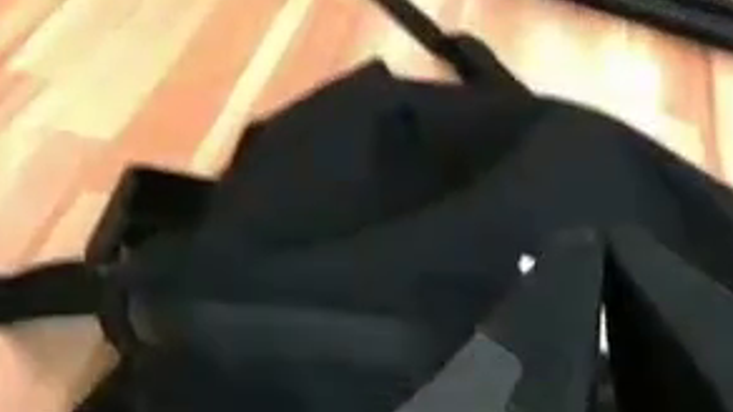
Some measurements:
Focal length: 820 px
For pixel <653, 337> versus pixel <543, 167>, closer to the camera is pixel <653, 337>.
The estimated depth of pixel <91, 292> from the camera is 378 mm.
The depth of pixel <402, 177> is 355 mm.
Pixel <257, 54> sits 590 mm from the camera.
